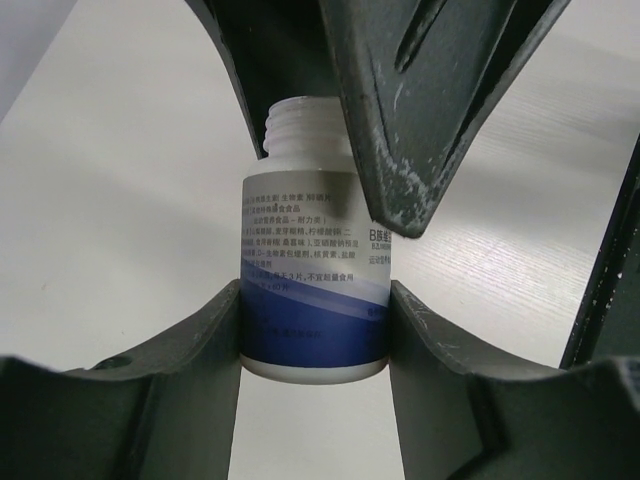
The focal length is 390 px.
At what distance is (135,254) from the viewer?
0.43 m

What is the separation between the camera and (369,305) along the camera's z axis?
0.12 m

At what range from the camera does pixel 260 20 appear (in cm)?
14.8

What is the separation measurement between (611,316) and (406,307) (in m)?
0.35

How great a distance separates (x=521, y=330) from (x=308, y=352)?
0.33 meters

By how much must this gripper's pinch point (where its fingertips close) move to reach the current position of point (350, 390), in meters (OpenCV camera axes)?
(0.028, 0.124, 0.225)

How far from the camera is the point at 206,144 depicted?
45.1cm

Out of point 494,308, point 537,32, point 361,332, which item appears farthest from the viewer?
point 494,308

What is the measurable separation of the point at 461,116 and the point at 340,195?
3.8cm

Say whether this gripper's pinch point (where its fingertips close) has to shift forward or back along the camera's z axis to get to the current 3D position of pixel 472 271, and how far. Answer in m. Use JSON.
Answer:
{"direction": "forward", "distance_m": 0.235}

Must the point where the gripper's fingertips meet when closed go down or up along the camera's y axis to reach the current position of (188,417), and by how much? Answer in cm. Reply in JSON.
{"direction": "down", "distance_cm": 1.9}

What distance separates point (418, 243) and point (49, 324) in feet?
1.35

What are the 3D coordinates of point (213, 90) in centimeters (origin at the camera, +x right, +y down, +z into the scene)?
(-13.2, -18.3, 46.6)

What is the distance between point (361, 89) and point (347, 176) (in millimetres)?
36

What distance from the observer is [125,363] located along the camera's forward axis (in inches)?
3.02

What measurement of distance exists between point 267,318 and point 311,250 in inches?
0.94

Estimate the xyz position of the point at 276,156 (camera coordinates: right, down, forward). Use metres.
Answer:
(-0.014, -0.027, 0.121)

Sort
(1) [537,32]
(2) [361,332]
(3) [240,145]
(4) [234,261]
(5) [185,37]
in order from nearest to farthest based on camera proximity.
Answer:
(1) [537,32] < (2) [361,332] < (4) [234,261] < (3) [240,145] < (5) [185,37]

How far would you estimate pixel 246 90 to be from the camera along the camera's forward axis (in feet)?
0.49

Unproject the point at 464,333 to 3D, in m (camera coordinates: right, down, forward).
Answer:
(0.034, 0.022, 0.094)

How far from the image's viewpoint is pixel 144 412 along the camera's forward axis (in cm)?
6.2

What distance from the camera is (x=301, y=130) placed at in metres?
0.12

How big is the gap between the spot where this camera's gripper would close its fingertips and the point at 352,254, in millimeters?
41

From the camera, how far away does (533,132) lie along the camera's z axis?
1.338ft

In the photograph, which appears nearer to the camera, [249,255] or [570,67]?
[249,255]

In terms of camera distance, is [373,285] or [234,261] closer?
[373,285]

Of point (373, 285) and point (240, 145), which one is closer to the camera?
point (373, 285)
